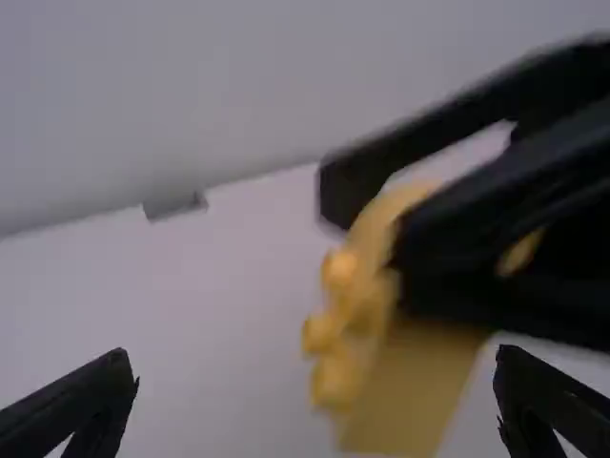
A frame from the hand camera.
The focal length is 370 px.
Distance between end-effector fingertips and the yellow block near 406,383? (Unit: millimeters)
35
